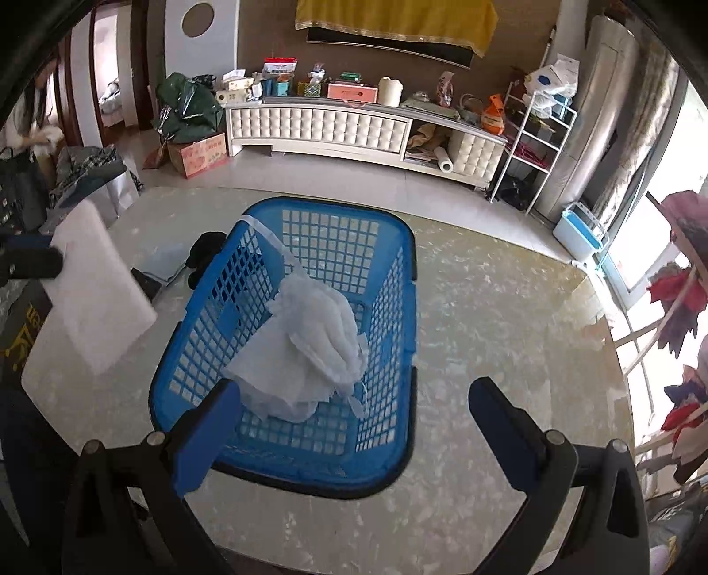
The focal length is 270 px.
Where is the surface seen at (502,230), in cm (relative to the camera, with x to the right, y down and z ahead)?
(82.0, -40.2, 131.6)

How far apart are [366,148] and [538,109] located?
1.052m

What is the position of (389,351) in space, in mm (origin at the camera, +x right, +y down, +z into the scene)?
(29, 43, 233)

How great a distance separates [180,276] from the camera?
358 mm

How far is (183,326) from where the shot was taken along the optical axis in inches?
6.87

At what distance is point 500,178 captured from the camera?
4.435 feet

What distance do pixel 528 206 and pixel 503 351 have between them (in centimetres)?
161.3

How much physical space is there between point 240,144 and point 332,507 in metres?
1.849

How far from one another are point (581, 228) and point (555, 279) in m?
1.357

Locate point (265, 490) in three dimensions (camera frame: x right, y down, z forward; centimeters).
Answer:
(-9.1, 19.0, 21.4)

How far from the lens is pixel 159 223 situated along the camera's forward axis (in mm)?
430

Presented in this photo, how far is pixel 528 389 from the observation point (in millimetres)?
312

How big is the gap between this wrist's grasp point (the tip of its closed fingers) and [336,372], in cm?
12.3

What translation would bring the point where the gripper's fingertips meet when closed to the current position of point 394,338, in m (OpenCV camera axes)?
(0.031, -0.006, 0.099)

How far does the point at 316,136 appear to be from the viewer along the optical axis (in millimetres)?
1365

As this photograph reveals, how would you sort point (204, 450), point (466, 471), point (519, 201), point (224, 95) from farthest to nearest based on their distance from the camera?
point (519, 201), point (224, 95), point (466, 471), point (204, 450)

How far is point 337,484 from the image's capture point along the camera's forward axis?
130 millimetres

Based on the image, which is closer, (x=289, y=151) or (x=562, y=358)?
(x=562, y=358)

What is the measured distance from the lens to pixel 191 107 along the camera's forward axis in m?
1.072

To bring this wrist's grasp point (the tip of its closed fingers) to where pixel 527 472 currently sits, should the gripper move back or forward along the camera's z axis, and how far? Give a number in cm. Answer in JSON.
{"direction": "back", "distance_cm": 7.3}

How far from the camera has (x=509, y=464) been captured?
0.217 ft

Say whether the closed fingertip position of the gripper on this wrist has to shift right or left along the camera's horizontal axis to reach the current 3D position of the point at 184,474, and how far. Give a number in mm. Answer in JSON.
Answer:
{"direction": "left", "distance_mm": 49}

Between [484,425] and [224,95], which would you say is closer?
[484,425]

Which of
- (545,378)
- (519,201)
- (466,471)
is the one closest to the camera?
(466,471)

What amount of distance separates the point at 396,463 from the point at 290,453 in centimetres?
14.8

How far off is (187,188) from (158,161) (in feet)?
4.914

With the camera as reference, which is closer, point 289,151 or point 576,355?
point 576,355
